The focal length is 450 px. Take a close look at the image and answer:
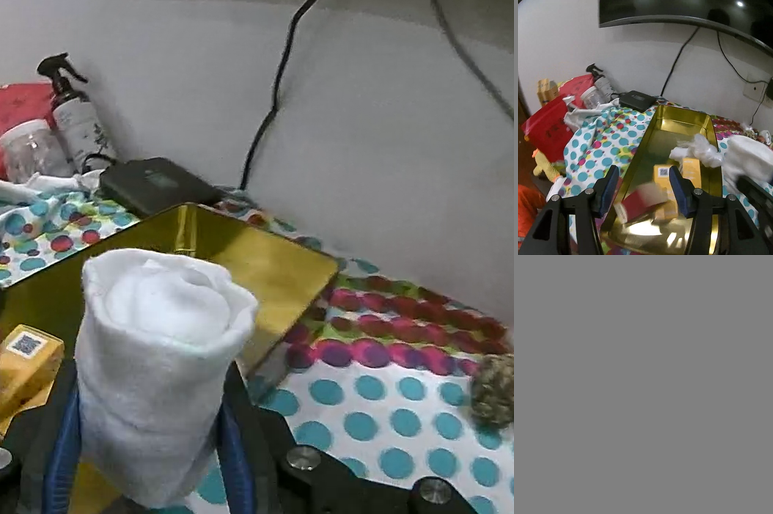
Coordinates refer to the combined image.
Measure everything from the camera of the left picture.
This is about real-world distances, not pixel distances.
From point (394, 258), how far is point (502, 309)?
0.125 meters

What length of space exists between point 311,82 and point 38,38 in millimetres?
465

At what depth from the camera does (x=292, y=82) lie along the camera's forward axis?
0.434 meters

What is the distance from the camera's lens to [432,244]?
41.7 cm

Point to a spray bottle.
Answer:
[77,120]

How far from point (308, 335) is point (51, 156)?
1.208ft

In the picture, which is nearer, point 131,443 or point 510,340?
point 131,443

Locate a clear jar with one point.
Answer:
(25, 149)

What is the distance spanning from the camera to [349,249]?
1.533 ft

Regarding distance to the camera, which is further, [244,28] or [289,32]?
[244,28]

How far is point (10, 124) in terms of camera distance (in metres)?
0.528

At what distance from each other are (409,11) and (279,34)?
13.7cm

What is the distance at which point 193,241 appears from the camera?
0.402m

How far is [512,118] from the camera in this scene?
334 mm

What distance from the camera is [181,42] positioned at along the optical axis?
1.573 ft

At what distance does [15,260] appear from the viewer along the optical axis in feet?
1.205

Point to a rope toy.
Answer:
(509,391)

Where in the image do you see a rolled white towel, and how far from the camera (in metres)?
(162,354), 0.083 metres

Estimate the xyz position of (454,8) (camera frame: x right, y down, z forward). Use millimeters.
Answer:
(184, -207, 322)

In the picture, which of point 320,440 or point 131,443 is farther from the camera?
point 320,440

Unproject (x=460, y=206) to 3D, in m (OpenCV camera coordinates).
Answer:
(0.192, -0.045, 0.390)

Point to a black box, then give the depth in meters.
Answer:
(158, 185), 0.484 meters
